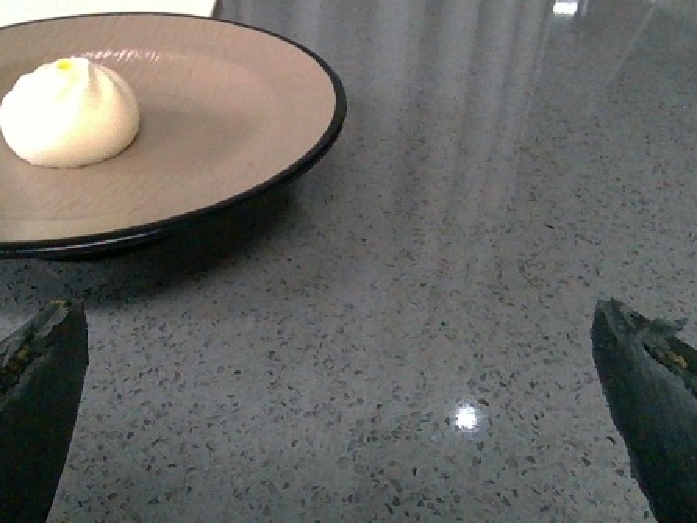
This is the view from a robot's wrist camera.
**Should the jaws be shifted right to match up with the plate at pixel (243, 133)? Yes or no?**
No

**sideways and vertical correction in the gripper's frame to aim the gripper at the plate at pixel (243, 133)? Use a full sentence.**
In the gripper's own frame, pointing the fingers straight at the plate at pixel (243, 133) calls for a shift of 2.3 centimetres left and 5.6 centimetres down.

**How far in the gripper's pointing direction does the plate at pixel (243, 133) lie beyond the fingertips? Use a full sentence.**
Along the tool axis, the plate at pixel (243, 133) sits beyond the tool tip by 18.1 centimetres.

